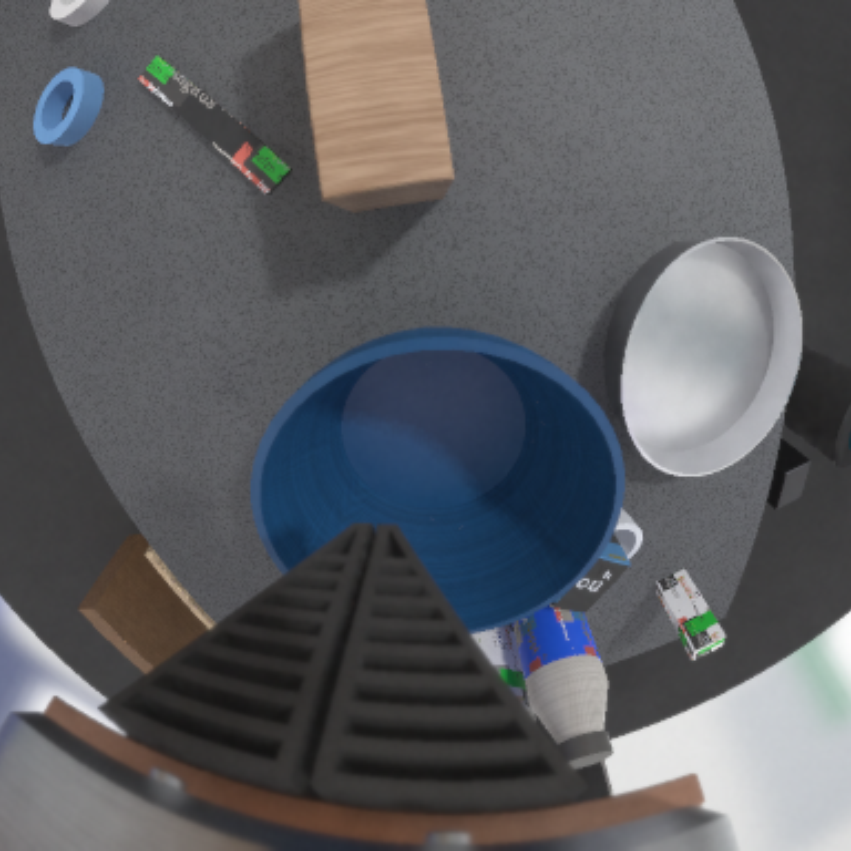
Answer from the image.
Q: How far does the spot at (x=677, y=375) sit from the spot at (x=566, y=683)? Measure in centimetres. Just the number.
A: 19
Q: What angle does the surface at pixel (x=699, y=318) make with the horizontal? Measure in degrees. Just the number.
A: 0
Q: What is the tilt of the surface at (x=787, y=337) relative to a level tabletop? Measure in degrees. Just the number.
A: 84
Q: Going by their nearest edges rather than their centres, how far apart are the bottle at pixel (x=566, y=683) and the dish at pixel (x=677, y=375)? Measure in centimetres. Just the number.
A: 10
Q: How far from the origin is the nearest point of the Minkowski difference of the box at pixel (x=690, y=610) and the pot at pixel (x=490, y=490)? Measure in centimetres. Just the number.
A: 17
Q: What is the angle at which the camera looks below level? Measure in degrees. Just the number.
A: 64
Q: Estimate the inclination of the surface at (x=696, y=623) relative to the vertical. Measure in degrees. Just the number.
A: 0
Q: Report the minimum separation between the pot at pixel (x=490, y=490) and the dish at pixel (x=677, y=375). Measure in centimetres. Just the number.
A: 3
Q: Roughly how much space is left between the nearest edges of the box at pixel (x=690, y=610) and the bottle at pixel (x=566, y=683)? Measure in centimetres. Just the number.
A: 10
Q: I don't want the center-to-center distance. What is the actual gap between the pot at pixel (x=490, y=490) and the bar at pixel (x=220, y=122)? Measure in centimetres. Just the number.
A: 9
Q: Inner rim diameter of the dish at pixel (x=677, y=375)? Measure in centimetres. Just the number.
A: 14
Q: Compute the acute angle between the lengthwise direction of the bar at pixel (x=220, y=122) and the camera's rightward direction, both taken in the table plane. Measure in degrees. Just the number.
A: 47
